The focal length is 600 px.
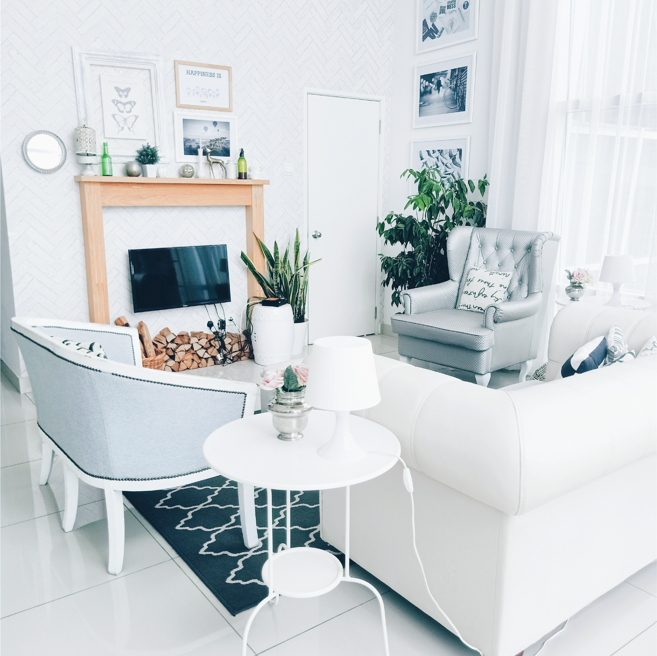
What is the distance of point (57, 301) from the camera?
4078 millimetres

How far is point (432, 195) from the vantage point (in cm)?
454

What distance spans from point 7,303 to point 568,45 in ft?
14.0

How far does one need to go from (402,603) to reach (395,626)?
0.39ft

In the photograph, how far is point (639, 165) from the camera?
3.64 m

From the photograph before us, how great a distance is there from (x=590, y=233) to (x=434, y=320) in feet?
3.88

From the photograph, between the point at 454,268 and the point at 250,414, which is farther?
the point at 454,268

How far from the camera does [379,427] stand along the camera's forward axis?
1713mm

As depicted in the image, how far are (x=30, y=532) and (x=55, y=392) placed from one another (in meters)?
0.64

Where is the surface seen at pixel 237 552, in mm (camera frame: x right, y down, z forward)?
(-338, 836, 2230)

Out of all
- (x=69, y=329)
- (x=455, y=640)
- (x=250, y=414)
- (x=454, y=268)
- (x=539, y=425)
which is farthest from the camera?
(x=454, y=268)

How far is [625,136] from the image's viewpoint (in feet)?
12.2

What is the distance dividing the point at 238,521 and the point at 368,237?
3596 millimetres

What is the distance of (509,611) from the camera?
154cm

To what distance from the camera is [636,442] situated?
5.23 feet

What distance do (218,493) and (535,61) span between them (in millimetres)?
3538

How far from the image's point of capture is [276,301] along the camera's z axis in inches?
181

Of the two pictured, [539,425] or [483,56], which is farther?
[483,56]

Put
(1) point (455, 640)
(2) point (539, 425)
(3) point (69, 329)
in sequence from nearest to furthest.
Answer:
(2) point (539, 425) < (1) point (455, 640) < (3) point (69, 329)

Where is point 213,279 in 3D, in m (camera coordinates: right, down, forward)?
(-0.90, -0.38, 4.70)

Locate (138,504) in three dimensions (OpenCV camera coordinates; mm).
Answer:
(-830, 772, 2613)

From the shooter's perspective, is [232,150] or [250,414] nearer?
[250,414]

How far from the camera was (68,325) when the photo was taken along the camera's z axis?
8.77 feet
